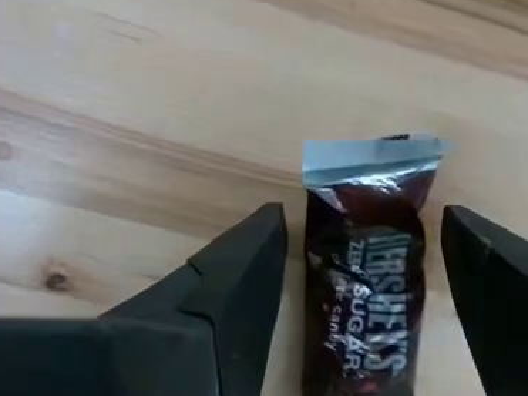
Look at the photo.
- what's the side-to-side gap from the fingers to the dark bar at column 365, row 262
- Left: 0.002 m.
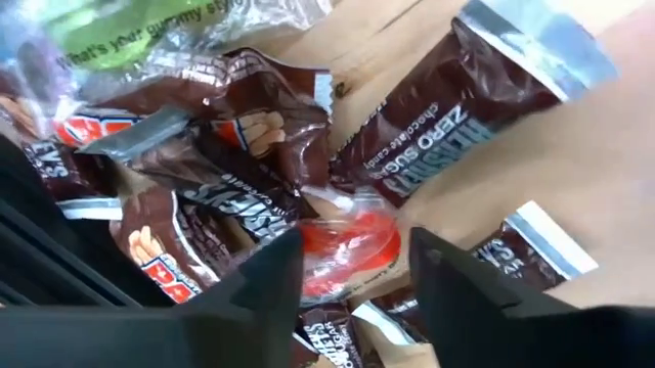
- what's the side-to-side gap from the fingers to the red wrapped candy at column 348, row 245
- Left: 0.004 m.
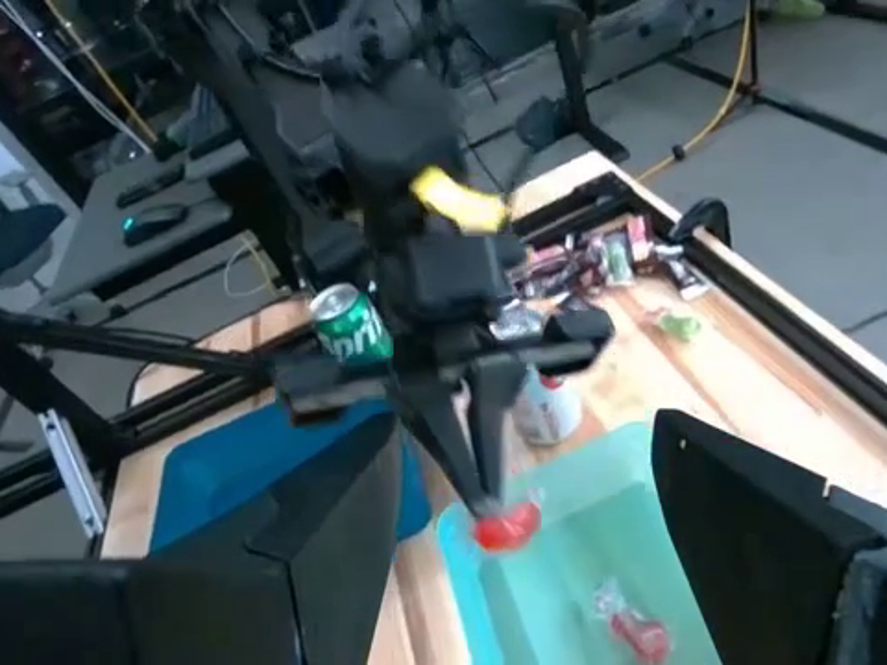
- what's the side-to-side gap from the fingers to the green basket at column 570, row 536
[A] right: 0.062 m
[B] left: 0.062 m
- [A]
